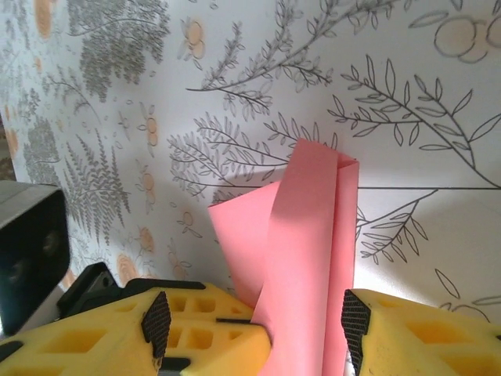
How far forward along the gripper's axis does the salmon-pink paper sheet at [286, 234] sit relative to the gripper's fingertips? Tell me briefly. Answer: About 1.6 cm.
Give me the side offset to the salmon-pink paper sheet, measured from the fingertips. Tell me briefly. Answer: About 1.0 cm to the right.
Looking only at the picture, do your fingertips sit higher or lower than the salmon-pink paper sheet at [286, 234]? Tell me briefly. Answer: In the picture, the fingertips appear lower than the salmon-pink paper sheet at [286, 234].
